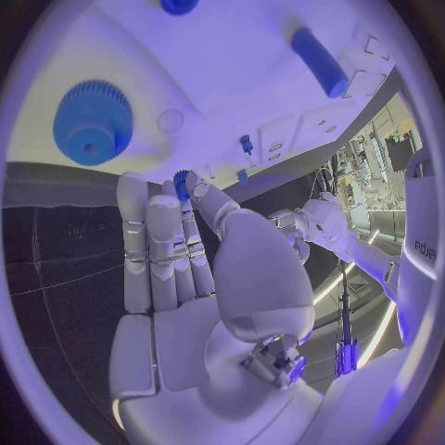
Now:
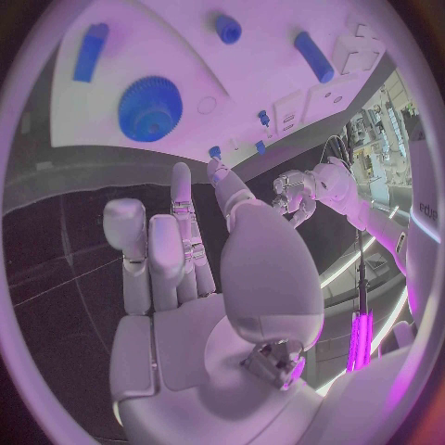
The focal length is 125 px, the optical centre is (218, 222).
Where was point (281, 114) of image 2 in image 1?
[267, 141]
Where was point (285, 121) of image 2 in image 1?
[271, 150]
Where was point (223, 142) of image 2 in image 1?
[197, 167]
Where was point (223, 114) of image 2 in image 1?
[194, 135]
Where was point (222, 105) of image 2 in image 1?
[191, 122]
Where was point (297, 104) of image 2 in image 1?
[286, 131]
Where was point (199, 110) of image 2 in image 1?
[161, 128]
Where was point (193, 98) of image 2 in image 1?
[149, 111]
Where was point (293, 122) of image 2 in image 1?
[280, 152]
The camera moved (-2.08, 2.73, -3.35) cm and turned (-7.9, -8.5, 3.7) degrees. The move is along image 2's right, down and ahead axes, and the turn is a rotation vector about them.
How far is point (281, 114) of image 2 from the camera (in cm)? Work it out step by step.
Same point in image 1: (267, 141)
Lens distortion: too large to triangulate
Depth ≈ 16.7 cm
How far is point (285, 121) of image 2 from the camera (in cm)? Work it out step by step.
Same point in image 1: (271, 150)
Lens distortion: too large to triangulate
Depth ≈ 19.2 cm
